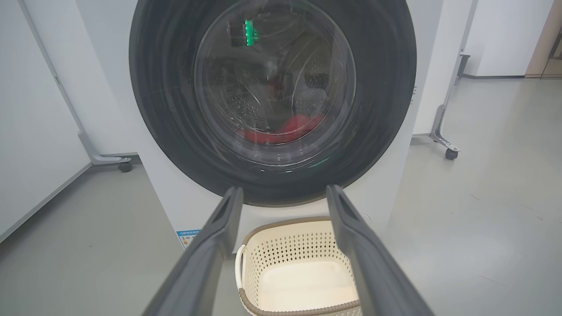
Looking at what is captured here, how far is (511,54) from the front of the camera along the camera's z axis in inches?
83.47

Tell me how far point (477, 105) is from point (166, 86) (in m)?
2.151

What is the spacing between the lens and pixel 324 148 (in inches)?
17.16

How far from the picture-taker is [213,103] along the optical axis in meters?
0.417

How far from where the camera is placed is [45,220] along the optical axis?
2.443ft

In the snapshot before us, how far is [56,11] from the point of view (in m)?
0.688

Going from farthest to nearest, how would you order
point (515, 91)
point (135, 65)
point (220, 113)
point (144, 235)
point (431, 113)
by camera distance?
1. point (515, 91)
2. point (431, 113)
3. point (144, 235)
4. point (220, 113)
5. point (135, 65)

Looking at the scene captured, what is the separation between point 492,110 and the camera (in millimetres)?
1498

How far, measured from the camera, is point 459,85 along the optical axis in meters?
2.191

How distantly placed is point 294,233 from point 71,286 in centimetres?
59.0

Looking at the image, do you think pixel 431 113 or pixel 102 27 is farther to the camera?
pixel 431 113

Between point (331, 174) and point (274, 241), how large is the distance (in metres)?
0.226

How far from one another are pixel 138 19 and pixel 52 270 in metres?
0.734

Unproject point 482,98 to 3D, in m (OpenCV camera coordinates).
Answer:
(1.741, -0.486, 1.774)

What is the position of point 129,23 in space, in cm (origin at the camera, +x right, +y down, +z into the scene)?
(-22.3, -19.8, 31.4)

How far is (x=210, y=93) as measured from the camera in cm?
40.5

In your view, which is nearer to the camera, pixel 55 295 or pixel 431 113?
pixel 55 295

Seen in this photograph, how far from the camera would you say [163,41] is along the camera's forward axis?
1.028ft

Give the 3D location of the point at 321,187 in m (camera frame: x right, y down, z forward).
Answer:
(0.084, 0.066, 0.430)

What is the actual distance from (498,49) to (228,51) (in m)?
3.069

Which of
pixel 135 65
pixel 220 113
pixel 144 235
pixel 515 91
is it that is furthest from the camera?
pixel 515 91

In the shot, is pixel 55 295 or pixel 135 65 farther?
pixel 55 295

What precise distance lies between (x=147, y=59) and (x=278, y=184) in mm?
299
